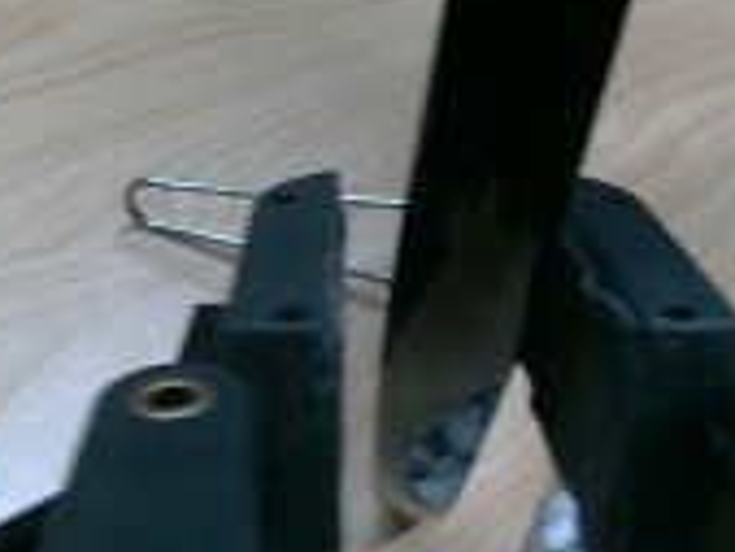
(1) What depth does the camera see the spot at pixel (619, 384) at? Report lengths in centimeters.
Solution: 8.1 cm
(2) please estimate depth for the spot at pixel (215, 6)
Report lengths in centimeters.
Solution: 28.7 cm
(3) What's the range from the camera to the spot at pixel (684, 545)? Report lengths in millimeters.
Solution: 86 mm
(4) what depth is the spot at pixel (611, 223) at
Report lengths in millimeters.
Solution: 97 mm
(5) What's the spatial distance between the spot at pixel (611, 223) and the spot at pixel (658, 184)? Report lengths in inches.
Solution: 8.1 in
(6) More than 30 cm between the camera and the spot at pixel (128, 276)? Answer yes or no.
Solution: no
